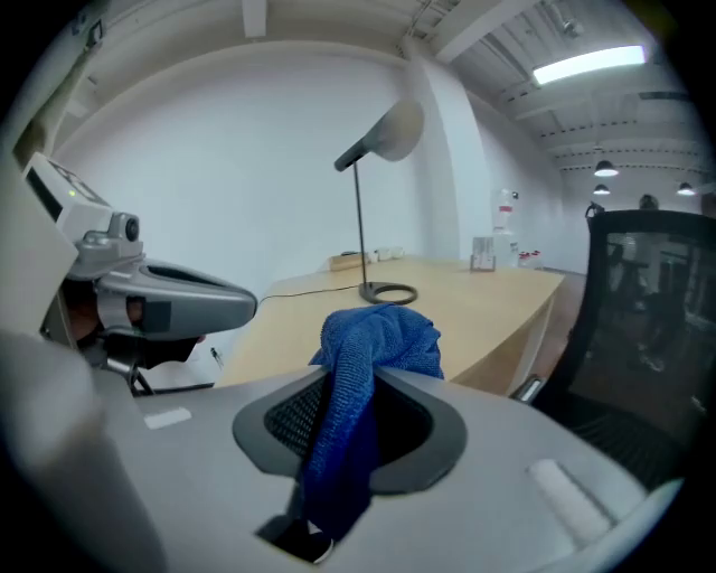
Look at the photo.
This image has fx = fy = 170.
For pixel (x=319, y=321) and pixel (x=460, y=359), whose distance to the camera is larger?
pixel (x=319, y=321)
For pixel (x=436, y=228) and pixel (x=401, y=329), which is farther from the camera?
pixel (x=436, y=228)
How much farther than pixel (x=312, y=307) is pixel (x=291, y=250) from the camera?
~539 mm
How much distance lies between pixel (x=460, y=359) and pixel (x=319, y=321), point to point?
~309 mm
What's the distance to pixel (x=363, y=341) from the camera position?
~100 mm
